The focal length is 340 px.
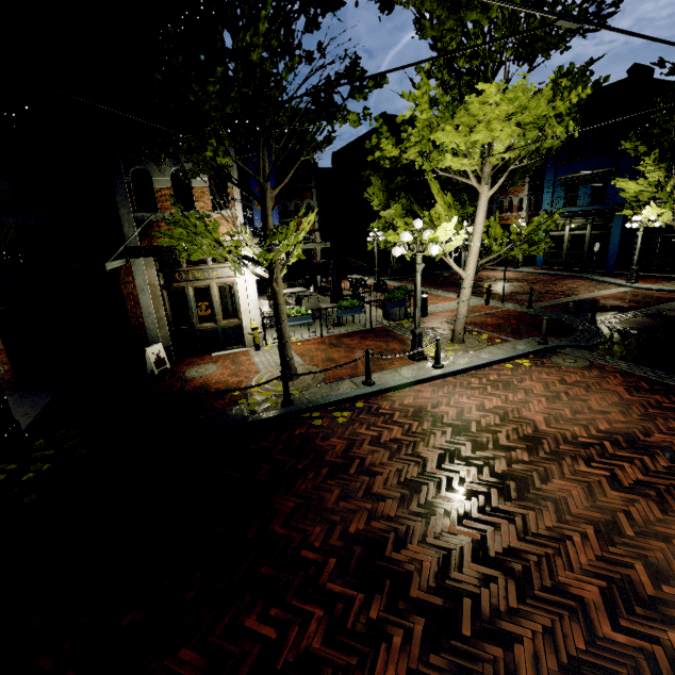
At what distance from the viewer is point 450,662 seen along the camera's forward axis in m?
2.98

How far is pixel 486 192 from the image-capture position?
8761 millimetres

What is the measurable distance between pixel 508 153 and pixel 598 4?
415 centimetres

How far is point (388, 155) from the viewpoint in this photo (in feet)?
25.9

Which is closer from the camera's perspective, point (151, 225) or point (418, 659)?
point (418, 659)

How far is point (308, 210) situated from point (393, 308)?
18.1 m

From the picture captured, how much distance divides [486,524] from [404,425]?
2.45 metres

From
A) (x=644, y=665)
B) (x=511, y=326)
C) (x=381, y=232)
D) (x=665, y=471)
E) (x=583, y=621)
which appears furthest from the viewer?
(x=381, y=232)

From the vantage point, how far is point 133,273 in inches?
371

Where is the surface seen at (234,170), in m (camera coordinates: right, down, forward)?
(-2.97, -4.80, 9.79)

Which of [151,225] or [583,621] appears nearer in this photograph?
[583,621]

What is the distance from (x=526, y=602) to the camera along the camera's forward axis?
341cm

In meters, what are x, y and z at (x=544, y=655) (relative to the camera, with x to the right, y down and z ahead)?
(1.80, 2.77, 2.99)

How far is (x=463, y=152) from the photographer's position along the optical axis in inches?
305

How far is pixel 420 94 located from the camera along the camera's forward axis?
6.60m

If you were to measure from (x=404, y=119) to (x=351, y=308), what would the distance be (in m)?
6.16

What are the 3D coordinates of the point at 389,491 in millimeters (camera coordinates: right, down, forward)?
(746, 2235, 4959)

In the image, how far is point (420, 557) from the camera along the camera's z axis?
3.94 m

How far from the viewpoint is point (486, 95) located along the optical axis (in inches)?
247

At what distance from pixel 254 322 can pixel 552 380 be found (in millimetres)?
8308

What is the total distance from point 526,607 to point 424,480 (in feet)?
6.29

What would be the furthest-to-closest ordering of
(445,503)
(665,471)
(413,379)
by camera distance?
(413,379) → (665,471) → (445,503)

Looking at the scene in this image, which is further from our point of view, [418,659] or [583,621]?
[583,621]
